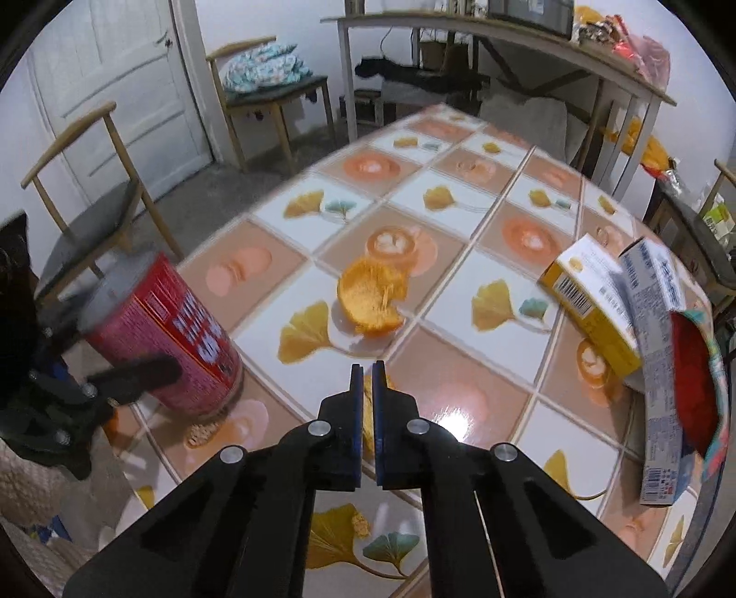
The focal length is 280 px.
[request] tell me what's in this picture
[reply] a black gripper reaches over a patterned table with bits of orange peel and some boxes on it, while another gripper is next to a red can and wooden chairs stand around the room.
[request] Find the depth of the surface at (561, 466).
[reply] 13 cm
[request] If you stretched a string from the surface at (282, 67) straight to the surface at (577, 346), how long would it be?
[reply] 145 cm
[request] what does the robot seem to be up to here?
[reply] it looks like it's clearing orange peel off the table while another gripper holds a red can.
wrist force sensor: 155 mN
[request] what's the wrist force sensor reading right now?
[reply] the wrist force sensor reads 155 mN.
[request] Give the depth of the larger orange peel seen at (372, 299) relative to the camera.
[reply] 19 cm
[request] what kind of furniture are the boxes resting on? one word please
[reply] table
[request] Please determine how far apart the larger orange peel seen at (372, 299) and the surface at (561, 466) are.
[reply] 17 cm
